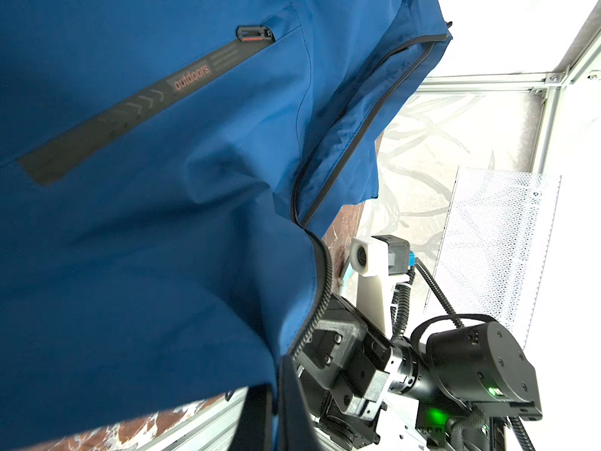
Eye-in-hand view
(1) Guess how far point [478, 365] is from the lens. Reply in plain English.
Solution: Looks like 22.6 cm.
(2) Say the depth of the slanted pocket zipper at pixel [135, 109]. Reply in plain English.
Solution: It's roughly 12.4 cm from the lens.
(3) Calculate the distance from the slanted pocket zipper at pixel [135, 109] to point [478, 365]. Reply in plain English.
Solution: Roughly 30.3 cm in a straight line.
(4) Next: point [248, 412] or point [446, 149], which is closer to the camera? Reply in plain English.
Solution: Point [248, 412], I think.
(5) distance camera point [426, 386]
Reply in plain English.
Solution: Estimated at 25.4 cm.
